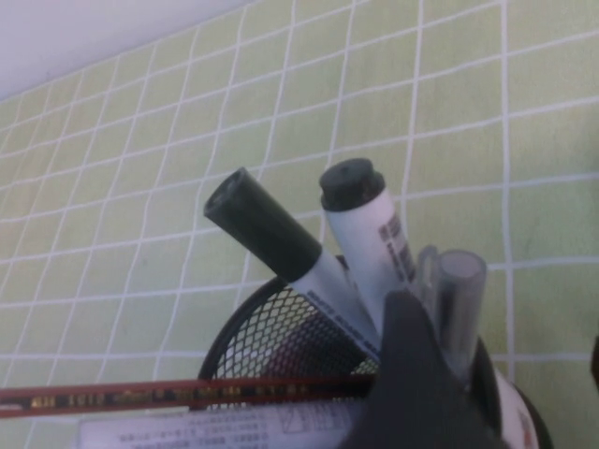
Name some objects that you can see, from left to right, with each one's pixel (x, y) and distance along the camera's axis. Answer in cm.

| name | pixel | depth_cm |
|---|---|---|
| dark red pencil | [51, 400] | 14.5 |
| whiteboard marker | [240, 205] | 13.8 |
| black mesh pen holder | [276, 332] | 17.8 |
| whiteboard marker | [319, 425] | 16.5 |
| whiteboard marker | [362, 217] | 12.1 |
| clear capped pen | [452, 282] | 10.9 |

